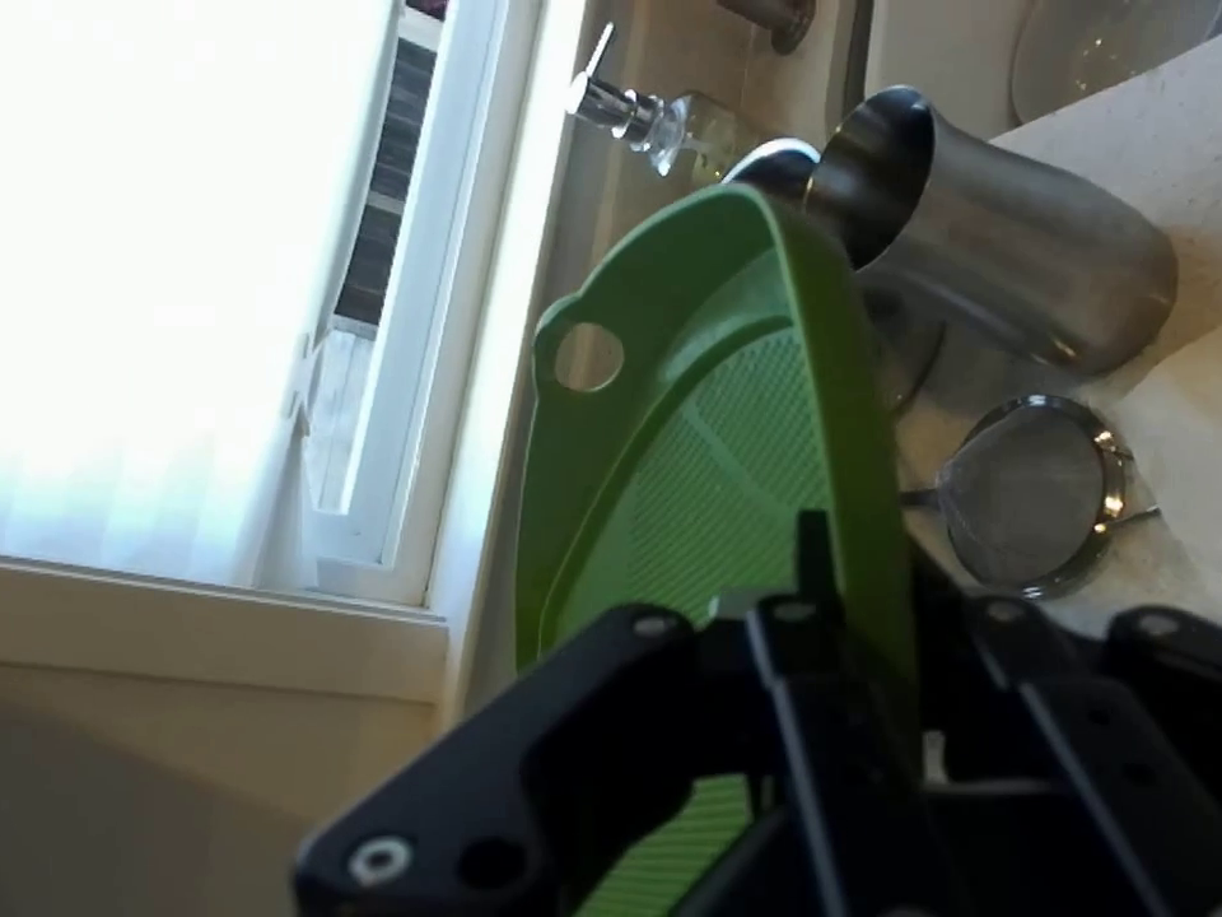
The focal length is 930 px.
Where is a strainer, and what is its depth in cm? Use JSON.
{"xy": [1026, 498], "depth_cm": 42.7}
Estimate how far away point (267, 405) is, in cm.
65.4
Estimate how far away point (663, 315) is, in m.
0.260
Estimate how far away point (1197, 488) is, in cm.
37.7
